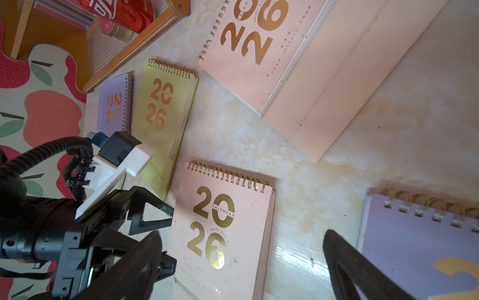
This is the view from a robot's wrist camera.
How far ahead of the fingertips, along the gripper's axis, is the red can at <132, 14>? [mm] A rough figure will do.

321 mm.

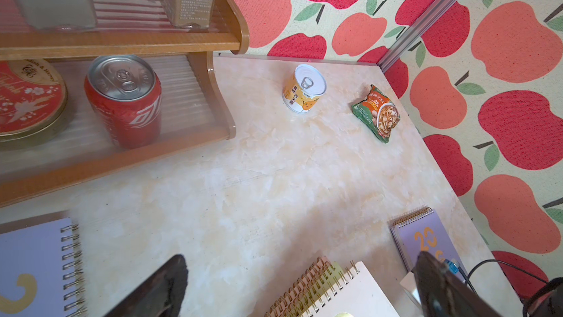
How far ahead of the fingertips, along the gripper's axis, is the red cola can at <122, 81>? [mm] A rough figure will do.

156 mm.

